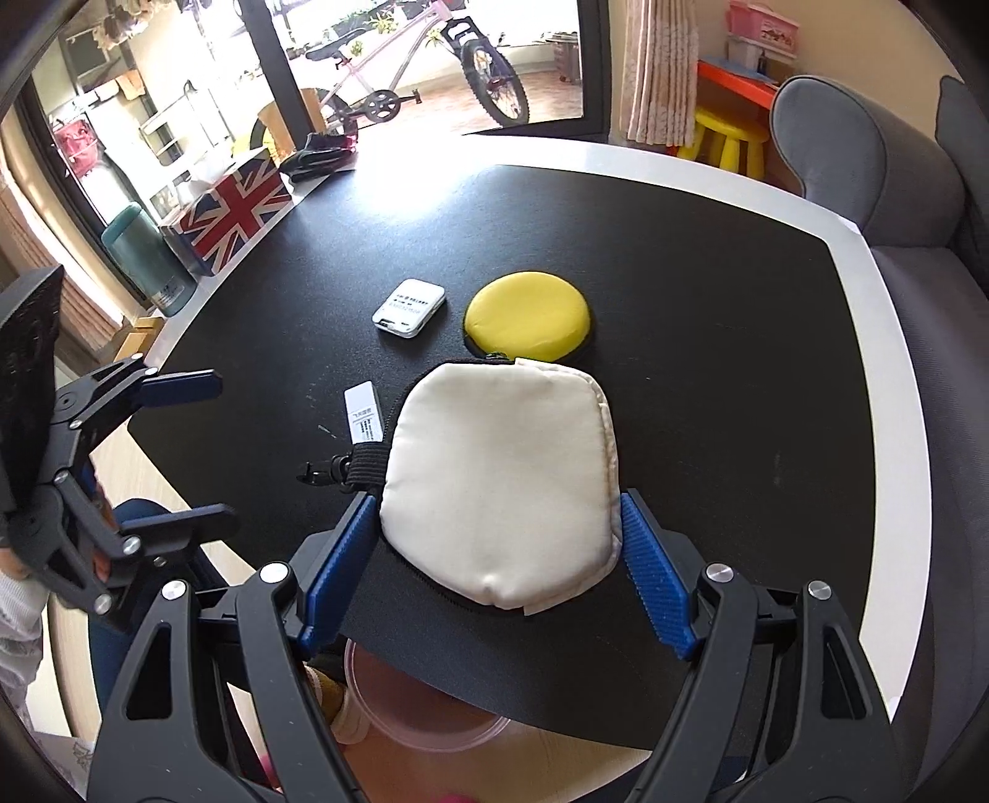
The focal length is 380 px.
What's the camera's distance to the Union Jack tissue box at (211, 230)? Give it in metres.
Estimated at 0.335 m.
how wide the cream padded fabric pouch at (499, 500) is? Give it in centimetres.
Approximately 7.2 cm.
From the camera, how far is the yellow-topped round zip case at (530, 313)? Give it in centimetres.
Its depth is about 21.2 cm.
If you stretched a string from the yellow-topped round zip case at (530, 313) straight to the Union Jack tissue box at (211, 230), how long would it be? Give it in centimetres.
Around 42.0 cm, point to point.
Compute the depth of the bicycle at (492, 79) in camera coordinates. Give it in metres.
Approximately 1.156 m.
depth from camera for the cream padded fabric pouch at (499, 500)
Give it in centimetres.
It's about 10.9 cm away.
